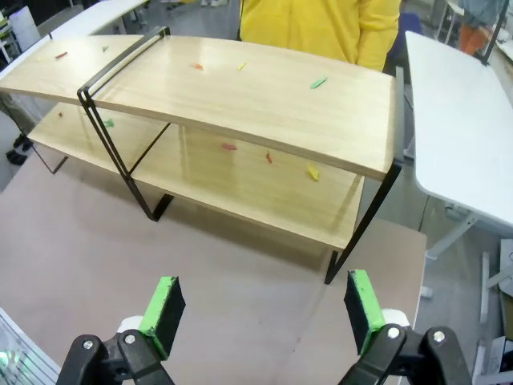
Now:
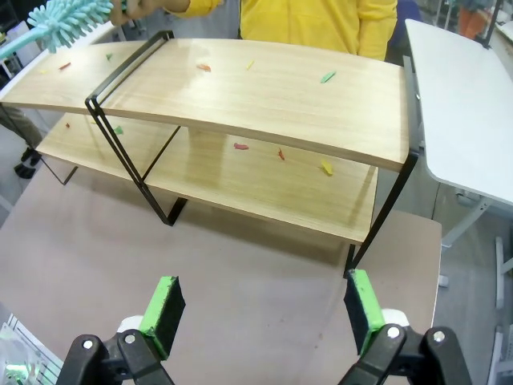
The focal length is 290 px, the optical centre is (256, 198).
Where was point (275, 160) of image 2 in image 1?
[262, 163]
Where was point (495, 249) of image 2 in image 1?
[481, 264]
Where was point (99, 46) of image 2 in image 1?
[97, 37]
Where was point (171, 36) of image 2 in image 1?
[168, 33]
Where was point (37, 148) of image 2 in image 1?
[29, 135]
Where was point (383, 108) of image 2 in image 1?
[372, 117]
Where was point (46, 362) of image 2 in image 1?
[27, 350]
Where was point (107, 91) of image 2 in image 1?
[99, 83]
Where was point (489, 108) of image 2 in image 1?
[482, 124]
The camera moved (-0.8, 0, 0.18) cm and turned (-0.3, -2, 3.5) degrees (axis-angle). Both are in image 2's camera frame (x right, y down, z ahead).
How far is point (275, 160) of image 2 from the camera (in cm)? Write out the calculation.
Same point in image 1: (262, 163)
Lens distortion: small
Corrected for the turn = (262, 163) rotated by (0.3, 2, -3.5) degrees = (270, 161)
Parallax in x = 270 − 275 = -5 px, too small to triangulate
Depth by eye ≈ 51.6 cm
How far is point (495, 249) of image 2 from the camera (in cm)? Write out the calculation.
Same point in image 1: (481, 264)
Lens distortion: too large to triangulate
Depth by eye ≈ 123.6 cm
